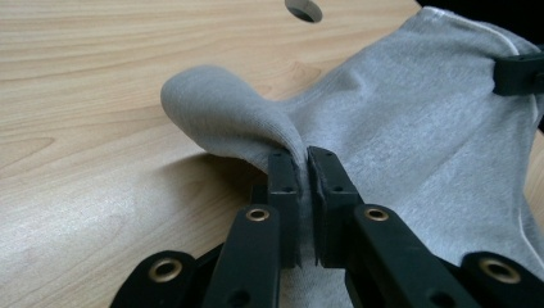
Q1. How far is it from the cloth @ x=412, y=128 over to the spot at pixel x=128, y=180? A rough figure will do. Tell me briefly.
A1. Somewhere around 17 cm.

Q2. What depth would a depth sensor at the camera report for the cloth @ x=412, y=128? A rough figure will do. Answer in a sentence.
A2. The camera is 16 cm from the cloth @ x=412, y=128.

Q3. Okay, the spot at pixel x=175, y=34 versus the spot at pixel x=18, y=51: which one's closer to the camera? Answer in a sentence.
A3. The closer one is the spot at pixel x=18, y=51.

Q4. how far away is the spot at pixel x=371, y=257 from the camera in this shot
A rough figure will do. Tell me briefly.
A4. 6 cm, roughly.

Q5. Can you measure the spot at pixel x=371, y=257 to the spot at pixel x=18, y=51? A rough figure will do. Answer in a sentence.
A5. That's roughly 25 cm.

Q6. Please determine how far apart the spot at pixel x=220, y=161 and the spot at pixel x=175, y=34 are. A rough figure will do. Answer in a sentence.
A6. I get 13 cm.

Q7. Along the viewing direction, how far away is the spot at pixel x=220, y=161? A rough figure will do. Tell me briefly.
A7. Somewhere near 20 cm.

